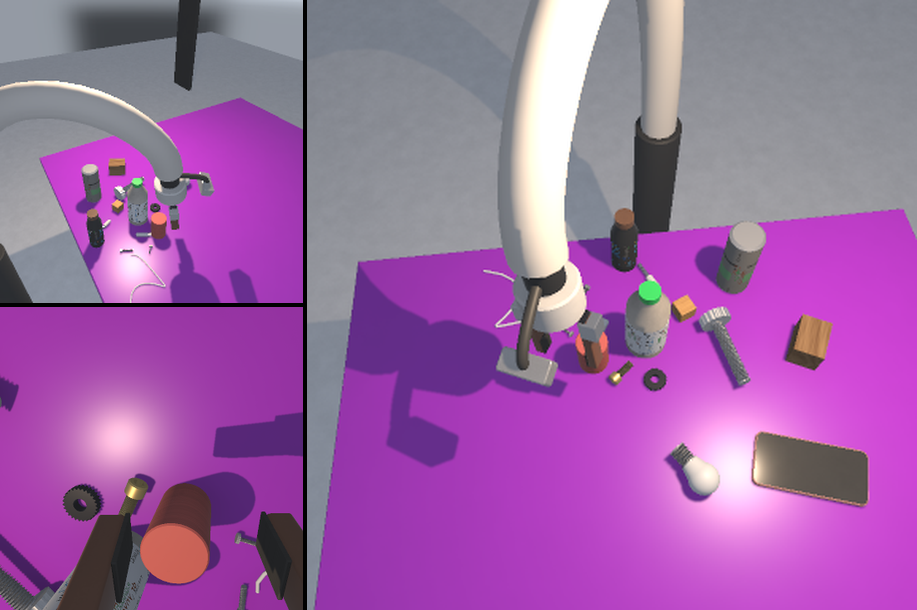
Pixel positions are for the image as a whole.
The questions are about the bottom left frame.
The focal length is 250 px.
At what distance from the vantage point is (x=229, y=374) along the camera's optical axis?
18.9 cm

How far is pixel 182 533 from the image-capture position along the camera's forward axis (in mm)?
158

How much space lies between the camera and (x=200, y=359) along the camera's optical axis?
191 millimetres

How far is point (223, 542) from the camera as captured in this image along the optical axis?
9.07 inches

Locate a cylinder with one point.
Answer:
[179,535]

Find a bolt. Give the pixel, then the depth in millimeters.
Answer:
[132,495], 218 millimeters

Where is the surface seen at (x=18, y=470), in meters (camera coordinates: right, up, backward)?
(-0.127, -0.011, -0.261)

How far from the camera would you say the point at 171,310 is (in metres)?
0.187

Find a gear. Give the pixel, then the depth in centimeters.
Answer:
[77,507], 25.1 centimeters

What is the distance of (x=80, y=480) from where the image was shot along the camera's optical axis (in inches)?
9.77

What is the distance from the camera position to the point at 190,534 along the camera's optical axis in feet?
0.515

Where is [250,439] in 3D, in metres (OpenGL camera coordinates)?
(0.082, 0.015, -0.198)

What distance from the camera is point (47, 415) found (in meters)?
0.237
